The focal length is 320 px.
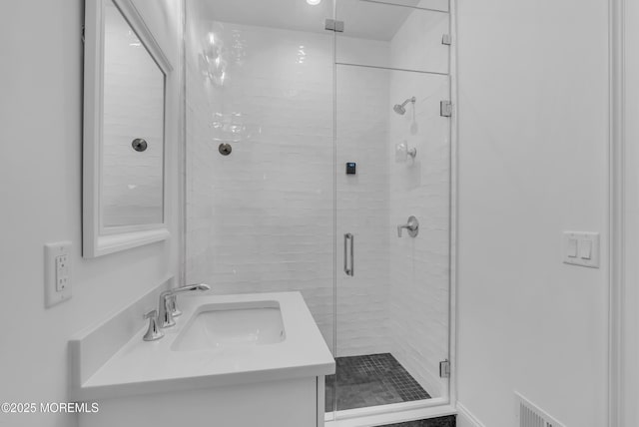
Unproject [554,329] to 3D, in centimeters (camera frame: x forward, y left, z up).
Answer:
(119, -88, -44)

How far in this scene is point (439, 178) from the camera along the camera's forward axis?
1.92 m

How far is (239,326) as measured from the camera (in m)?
1.45

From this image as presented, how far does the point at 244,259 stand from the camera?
1.98 meters

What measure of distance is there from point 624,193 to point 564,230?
0.24 meters

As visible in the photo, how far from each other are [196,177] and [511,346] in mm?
1838

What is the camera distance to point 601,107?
1029mm

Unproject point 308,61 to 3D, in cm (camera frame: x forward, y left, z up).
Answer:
(206, 7, 99)

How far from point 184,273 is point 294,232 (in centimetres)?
69

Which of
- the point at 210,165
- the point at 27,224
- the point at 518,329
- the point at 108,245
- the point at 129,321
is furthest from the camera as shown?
the point at 210,165

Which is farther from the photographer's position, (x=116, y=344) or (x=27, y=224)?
(x=116, y=344)

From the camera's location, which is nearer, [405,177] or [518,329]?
[518,329]

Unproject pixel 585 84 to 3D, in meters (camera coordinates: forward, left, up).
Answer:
(1.08, -0.91, 0.44)

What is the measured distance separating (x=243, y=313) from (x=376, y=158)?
1.24 metres

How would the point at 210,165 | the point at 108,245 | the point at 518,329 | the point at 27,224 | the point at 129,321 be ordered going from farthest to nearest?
the point at 210,165 > the point at 518,329 > the point at 129,321 > the point at 108,245 > the point at 27,224

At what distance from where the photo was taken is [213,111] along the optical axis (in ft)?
6.42

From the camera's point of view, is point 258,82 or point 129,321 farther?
point 258,82

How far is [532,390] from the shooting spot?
1282 mm

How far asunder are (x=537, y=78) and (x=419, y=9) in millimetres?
1073

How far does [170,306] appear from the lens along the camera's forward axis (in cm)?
124

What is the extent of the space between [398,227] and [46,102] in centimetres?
180

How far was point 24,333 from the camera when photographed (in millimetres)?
583

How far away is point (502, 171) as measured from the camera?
145 cm
